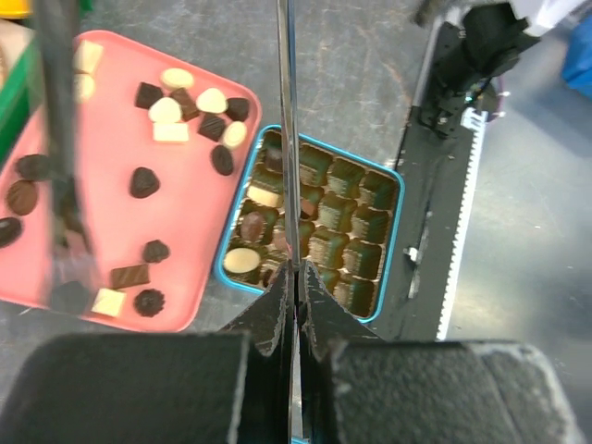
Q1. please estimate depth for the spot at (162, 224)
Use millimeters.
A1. 398 mm

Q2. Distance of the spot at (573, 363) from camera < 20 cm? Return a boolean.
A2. false

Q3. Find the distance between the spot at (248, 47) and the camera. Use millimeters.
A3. 475 mm

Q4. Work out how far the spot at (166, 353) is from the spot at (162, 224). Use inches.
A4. 15.4 in

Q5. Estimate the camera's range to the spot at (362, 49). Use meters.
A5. 0.533 m

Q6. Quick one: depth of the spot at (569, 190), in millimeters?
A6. 604 mm

